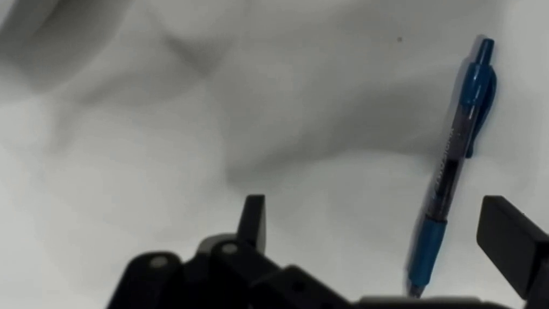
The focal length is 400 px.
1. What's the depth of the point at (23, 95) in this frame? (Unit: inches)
The camera is 7.9 inches from the point at (23, 95).
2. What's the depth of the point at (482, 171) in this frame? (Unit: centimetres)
Looks like 19.4 centimetres.
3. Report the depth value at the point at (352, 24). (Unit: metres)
Looks like 0.178 metres.
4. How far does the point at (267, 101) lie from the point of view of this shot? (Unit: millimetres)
It's roughly 192 millimetres from the lens.
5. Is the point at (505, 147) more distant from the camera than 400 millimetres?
No
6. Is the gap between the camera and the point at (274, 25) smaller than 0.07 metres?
No
